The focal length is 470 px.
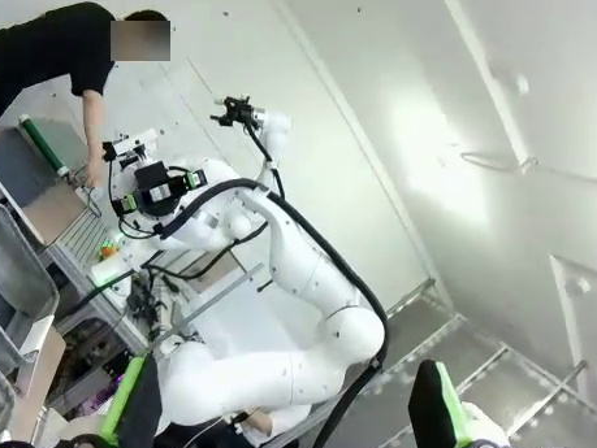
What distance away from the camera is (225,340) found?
1.200 m

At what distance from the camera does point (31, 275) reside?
59.5cm

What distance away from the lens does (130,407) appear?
4.23 inches

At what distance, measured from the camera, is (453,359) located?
4.862 ft

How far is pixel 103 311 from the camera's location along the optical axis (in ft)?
3.339

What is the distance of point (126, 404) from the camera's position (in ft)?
0.346

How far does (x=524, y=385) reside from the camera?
4.290 feet

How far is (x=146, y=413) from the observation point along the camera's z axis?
0.389 feet

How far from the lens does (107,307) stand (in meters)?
1.021
